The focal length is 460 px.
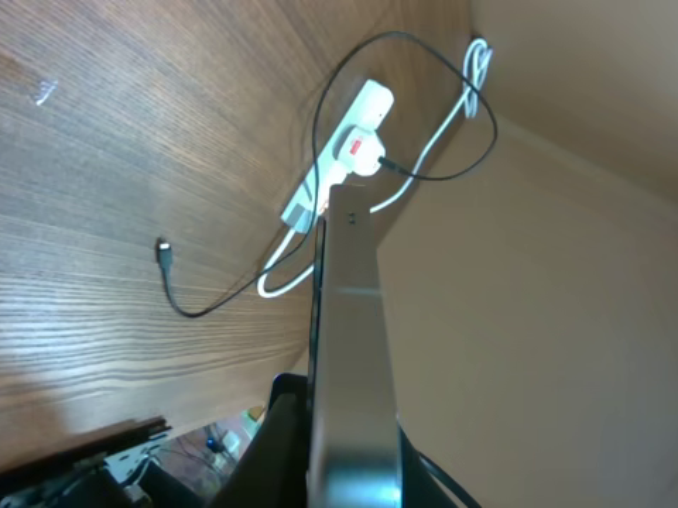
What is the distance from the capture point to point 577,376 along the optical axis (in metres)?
0.819

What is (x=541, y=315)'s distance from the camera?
845 mm

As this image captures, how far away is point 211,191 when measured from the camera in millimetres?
438

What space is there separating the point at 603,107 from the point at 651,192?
0.704 ft

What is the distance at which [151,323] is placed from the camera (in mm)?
483

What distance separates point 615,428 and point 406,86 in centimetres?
67.6

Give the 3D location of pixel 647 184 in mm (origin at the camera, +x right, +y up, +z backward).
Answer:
(530, 120, -791)

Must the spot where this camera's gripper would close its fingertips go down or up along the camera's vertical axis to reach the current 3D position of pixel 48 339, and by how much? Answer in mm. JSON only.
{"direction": "down", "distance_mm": 38}

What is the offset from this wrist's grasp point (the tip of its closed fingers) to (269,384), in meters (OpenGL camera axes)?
(-0.140, -0.232, -0.835)

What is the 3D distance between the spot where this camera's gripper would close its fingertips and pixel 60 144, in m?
0.284

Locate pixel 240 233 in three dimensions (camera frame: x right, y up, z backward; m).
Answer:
(-0.112, 0.023, -0.519)

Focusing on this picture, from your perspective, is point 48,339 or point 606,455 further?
point 606,455

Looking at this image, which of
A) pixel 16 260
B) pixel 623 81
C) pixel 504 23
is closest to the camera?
pixel 16 260

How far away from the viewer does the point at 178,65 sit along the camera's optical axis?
1.074 feet

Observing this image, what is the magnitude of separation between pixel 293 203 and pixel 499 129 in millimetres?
530

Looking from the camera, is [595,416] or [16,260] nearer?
[16,260]

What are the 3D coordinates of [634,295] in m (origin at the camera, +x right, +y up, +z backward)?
(0.516, -0.073, -0.803)

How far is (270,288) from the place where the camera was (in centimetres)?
66.6

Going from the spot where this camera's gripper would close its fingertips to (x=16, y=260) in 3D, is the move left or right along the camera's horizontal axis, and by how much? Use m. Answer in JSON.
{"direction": "left", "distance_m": 0.222}

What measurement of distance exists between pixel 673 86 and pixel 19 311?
74.1 centimetres

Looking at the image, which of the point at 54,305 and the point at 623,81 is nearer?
the point at 54,305

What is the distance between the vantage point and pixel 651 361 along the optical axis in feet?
2.581

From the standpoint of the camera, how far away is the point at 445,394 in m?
0.884

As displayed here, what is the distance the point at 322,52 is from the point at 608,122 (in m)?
0.506

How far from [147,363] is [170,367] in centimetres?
5.1

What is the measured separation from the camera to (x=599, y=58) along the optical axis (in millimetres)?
607

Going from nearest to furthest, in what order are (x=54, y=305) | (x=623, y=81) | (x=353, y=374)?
(x=353, y=374), (x=54, y=305), (x=623, y=81)
